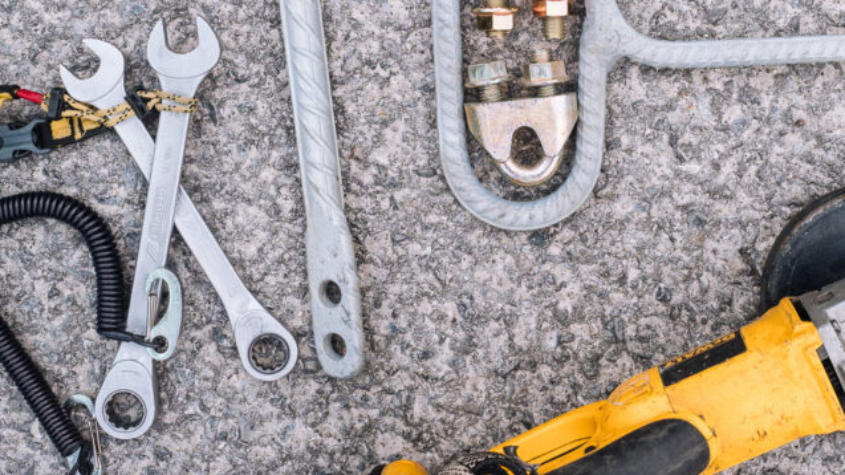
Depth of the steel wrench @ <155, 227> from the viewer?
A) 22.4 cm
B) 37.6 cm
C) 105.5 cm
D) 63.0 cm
D
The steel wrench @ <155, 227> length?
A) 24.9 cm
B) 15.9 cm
A
